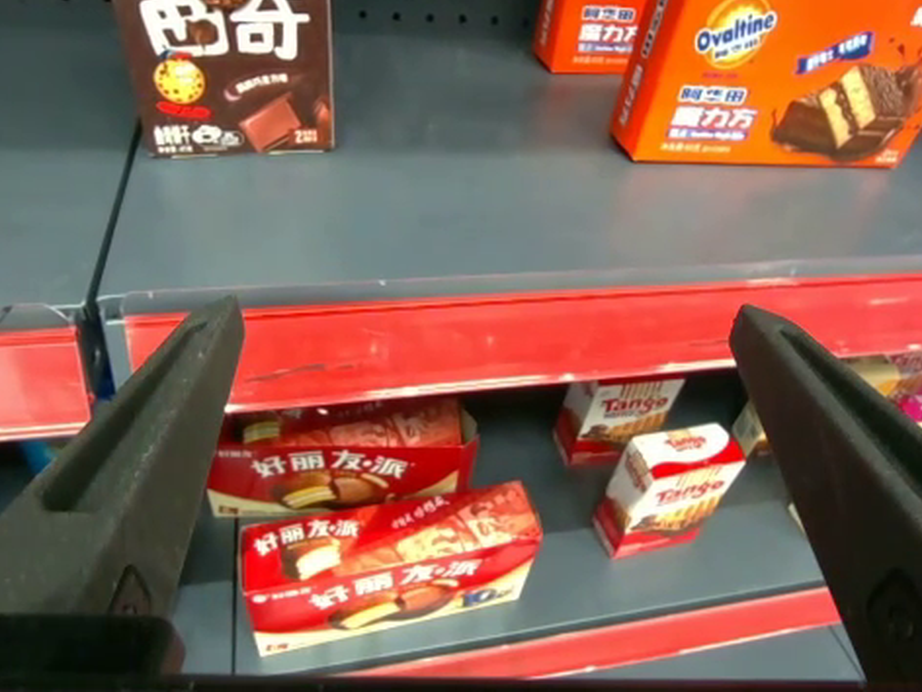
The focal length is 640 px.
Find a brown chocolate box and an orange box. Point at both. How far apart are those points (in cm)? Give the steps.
Brown chocolate box: pixel (225, 45), depth ≈ 28.2 cm
Orange box: pixel (782, 75), depth ≈ 32.4 cm
Offset in the image plane ≈ 26.9 cm
Depth offset = 32.4 − 28.2 = 4.2 cm
Distance = √(offset in the image plane² + depth offset²) = √(26.9² + 4.2²) = 27.2 cm
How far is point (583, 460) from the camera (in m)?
0.675
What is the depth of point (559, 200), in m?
0.310
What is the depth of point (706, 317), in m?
0.285
